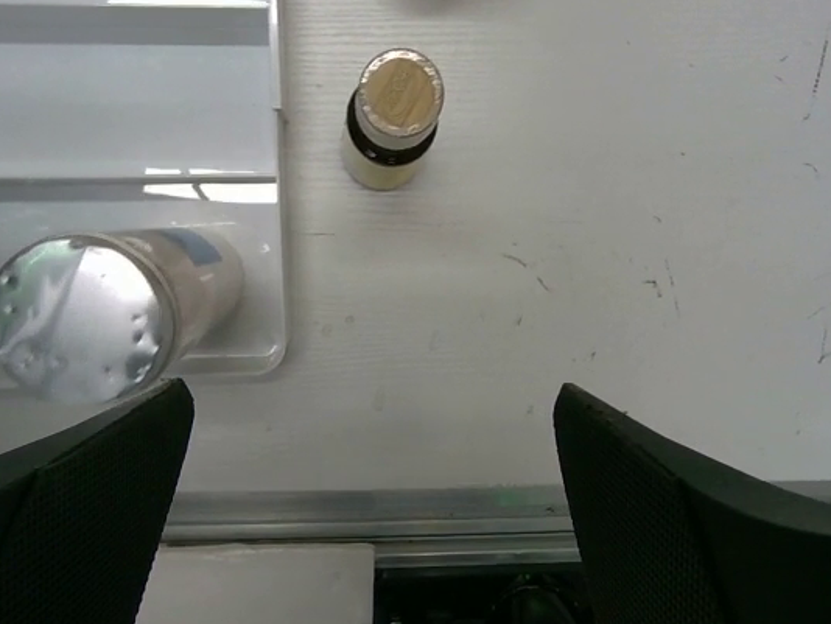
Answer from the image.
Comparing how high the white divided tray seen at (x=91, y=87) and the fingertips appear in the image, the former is higher.
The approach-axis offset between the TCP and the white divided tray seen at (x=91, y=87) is 22.1 cm.
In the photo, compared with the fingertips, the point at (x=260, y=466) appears lower.
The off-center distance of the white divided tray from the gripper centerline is 15.9 cm to the left.
